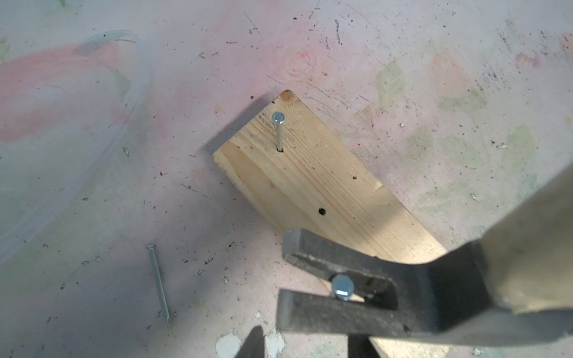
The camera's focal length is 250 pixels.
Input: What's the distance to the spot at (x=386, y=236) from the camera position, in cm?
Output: It's about 16.9 centimetres away.
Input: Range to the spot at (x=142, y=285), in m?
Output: 0.200 metres from the camera.
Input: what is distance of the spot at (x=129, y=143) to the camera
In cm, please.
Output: Maybe 22.8 centimetres.
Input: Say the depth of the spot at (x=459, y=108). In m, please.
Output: 0.239 metres from the camera.
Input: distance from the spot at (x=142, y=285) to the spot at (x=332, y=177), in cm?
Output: roughly 16.4 centimetres
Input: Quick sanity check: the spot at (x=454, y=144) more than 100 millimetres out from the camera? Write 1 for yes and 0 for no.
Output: 1
